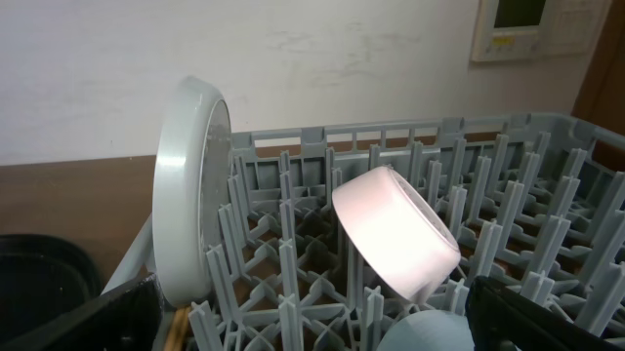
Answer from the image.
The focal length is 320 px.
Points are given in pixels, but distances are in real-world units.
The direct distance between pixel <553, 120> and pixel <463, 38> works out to 0.225 metres.
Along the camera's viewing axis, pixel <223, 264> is 0.241 metres out.
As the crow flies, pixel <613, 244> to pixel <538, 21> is 0.461 metres.
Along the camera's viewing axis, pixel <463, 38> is 0.564 metres out.
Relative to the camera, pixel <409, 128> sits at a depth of 0.428 metres.
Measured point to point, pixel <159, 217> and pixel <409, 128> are 0.338 metres apart.
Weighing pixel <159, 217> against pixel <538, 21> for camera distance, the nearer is pixel <159, 217>.
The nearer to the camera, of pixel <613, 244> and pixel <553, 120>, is pixel <613, 244>.
